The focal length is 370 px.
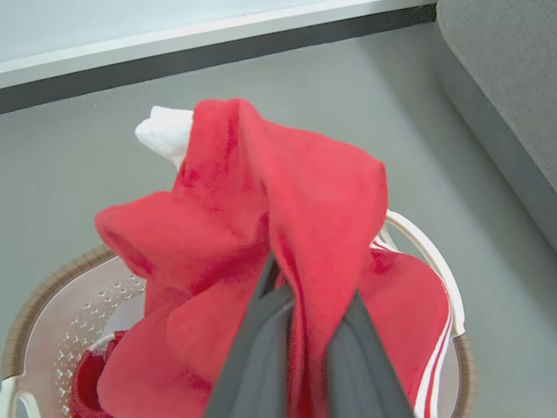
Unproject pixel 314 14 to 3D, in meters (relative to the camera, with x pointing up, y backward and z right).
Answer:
(0.268, -0.485, 0.049)

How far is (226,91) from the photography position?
493 millimetres

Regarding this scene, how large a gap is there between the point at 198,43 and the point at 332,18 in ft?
0.660

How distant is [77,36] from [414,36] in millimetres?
513

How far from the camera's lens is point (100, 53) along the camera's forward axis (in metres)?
0.406

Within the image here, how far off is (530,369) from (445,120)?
1.141ft

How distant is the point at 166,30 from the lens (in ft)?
1.400

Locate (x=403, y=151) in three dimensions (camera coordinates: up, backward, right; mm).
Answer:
(81, -507, 175)

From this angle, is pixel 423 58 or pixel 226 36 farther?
pixel 423 58

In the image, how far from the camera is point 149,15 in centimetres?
39.9

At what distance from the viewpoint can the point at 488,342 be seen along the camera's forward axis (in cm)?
43.2

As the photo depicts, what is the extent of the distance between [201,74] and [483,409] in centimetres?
53.5

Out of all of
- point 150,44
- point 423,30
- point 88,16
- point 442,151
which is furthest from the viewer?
point 423,30

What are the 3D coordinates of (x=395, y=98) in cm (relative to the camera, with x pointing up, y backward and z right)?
(16.8, -54.2, 17.7)

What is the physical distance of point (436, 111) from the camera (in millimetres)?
543

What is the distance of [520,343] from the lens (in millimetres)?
437

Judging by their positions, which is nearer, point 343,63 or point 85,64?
point 85,64

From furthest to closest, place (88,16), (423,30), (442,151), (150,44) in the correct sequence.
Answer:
(423,30) → (442,151) → (150,44) → (88,16)

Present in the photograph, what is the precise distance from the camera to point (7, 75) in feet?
1.270

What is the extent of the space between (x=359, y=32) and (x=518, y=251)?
1.315 feet

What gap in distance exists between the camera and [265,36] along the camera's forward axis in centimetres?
48.3

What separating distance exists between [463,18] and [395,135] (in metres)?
0.170

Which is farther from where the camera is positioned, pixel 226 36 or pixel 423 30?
pixel 423 30
